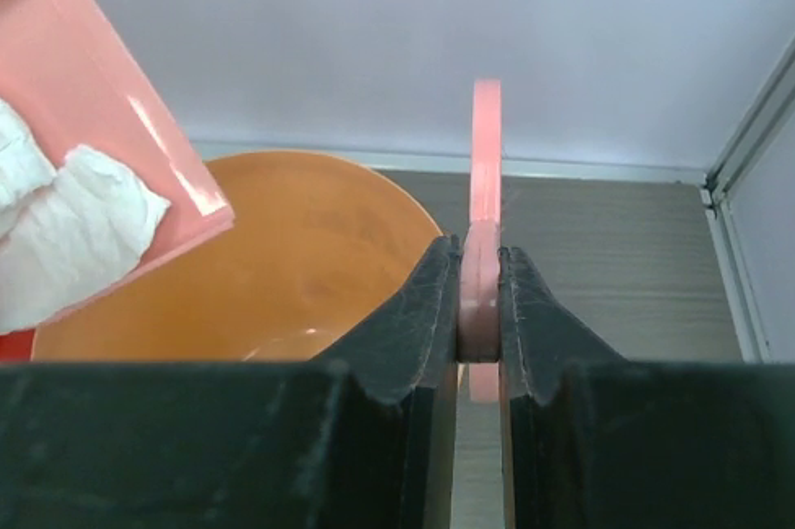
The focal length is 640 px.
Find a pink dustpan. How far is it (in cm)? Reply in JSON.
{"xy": [44, 48], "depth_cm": 28.0}
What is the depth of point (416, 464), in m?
0.060
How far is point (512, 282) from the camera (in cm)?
11.3
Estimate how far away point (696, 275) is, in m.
0.700
